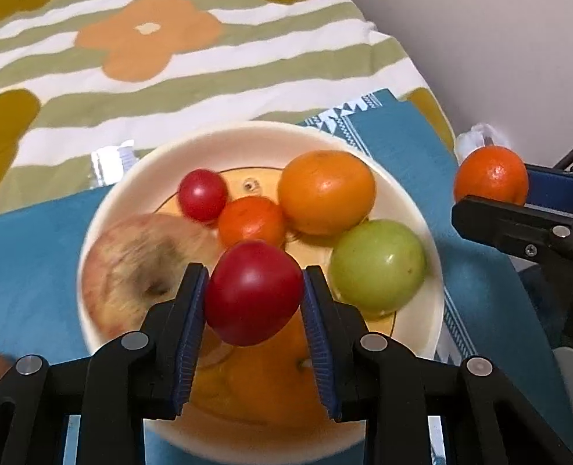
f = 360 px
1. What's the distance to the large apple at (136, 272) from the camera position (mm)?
Roughly 133 millimeters.
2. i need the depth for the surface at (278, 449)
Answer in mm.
Roughly 146 millimeters.
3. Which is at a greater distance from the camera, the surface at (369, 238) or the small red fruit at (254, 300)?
The surface at (369, 238).
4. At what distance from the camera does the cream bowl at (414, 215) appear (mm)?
Roughly 213 millimeters.
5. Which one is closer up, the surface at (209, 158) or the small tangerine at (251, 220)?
The small tangerine at (251, 220).
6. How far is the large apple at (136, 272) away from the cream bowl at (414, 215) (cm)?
Roughly 16.2 centimeters.
